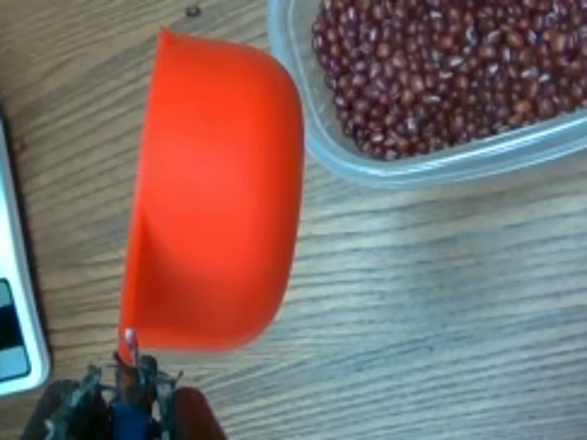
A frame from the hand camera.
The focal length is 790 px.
The range from the camera to the surface at (x=59, y=47) is 447 mm.
Weighing the surface at (x=566, y=417) against the surface at (x=20, y=269) for camera distance, the nearer is the surface at (x=566, y=417).
The Euclidean distance from the surface at (x=73, y=351) to the surface at (x=20, y=269) measures 55 mm.
The distance separating the surface at (x=438, y=180) and the surface at (x=59, y=47) is roughly 246 mm.
Weighing the surface at (x=73, y=351) against the surface at (x=363, y=175) for camera distance, the nearer is the surface at (x=363, y=175).
